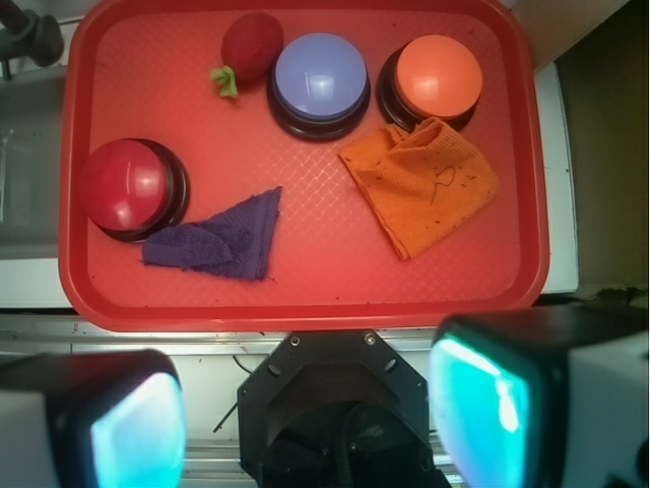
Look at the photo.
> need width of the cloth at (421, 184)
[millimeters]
93 millimeters
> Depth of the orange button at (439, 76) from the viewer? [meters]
0.253 meters
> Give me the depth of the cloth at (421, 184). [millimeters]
263 millimeters
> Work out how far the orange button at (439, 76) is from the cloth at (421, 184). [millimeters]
84 millimeters
